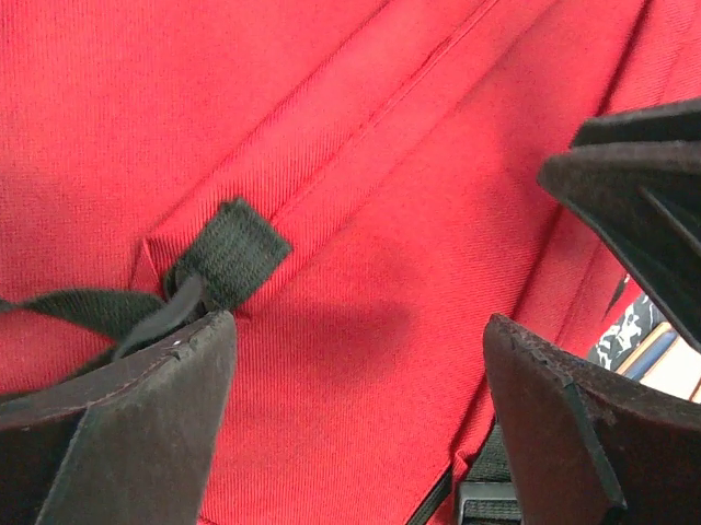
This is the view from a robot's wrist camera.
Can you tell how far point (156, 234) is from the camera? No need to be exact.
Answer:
Roughly 6 in from the viewpoint.
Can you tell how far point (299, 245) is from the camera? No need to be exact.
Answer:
Roughly 6 in from the viewpoint.
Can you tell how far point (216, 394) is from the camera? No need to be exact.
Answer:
Roughly 5 in from the viewpoint.
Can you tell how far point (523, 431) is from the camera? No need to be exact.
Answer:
Roughly 4 in from the viewpoint.
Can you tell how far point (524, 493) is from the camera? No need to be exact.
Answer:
Roughly 4 in from the viewpoint.
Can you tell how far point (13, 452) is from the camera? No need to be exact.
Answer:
Roughly 2 in from the viewpoint.
